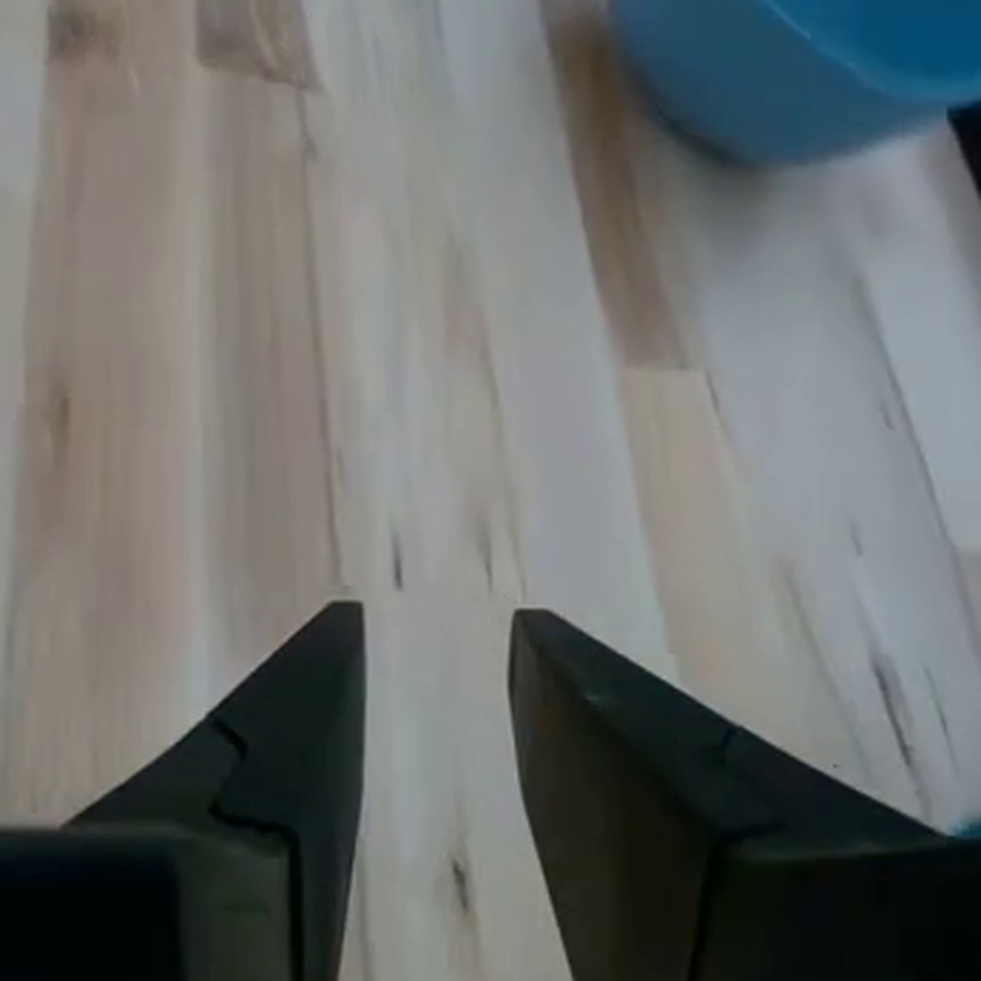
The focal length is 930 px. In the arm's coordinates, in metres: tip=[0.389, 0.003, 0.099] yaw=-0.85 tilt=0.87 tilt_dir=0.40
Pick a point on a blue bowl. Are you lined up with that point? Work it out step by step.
Blue bowl: at (794, 61)
Spot straight below the gripper: (225, 781)
Error right in the picture ≈ 0.148 m
Error up in the picture ≈ 0.214 m
Picture right, in the arm's axes = (cos(yaw), sin(yaw)) = (cos(-0.85), sin(-0.85)) = (0.660, -0.751)
Picture up, in the arm's axes = (-sin(yaw), cos(yaw)) = (0.751, 0.660)
Move = error right × picture right + error up × picture up = 0.148 × (0.660, -0.751) + 0.214 × (0.751, 0.660) = (0.258, 0.030) m
Target = tip + move = (0.389, 0.003) + (0.258, 0.030) = (0.647, 0.033) m
Length of the move = √(0.258² + 0.030²) = 0.260 m
Lined up (within 0.02 m)? 0.260 ≥ 0.02, so no
